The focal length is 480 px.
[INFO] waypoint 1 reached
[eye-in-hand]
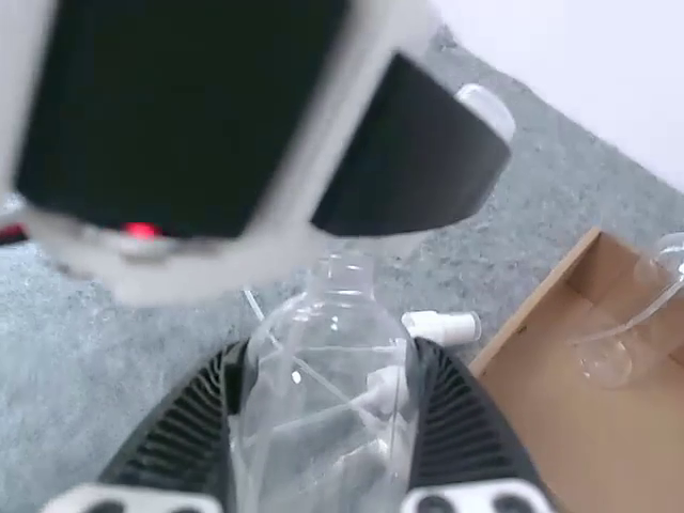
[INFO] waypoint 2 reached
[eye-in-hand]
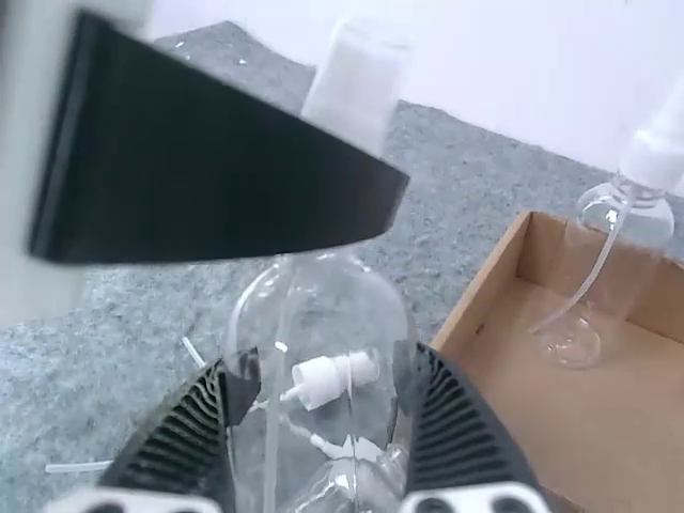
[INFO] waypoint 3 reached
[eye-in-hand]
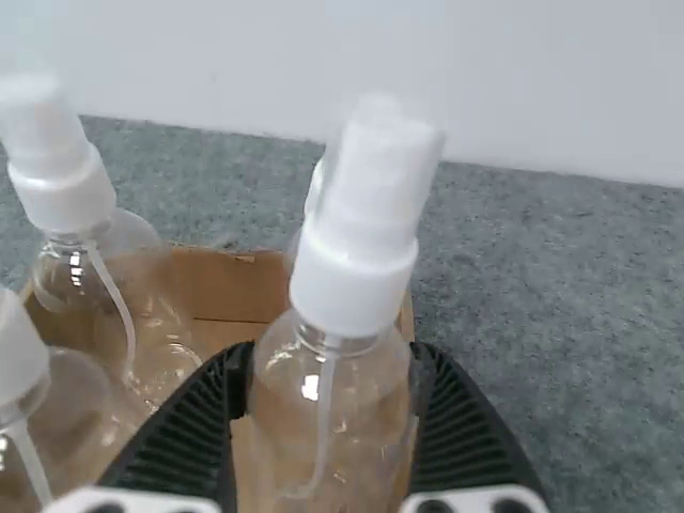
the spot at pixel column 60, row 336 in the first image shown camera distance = 23.9 cm
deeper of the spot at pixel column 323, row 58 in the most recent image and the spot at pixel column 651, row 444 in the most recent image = the spot at pixel column 323, row 58 in the most recent image
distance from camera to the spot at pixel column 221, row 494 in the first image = 7.7 cm
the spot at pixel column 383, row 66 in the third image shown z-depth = 30.9 cm
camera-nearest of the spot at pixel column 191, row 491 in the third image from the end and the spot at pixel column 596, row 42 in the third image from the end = the spot at pixel column 191, row 491 in the third image from the end
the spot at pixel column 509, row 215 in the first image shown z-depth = 34.7 cm
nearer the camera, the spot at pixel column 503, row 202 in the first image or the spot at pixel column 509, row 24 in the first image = the spot at pixel column 503, row 202 in the first image
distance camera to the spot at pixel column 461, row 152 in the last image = 34.4 cm
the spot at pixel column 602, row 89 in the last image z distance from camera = 30.0 cm
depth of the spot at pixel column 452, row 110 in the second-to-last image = 46.5 cm
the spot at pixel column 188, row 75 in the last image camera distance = 33.3 cm
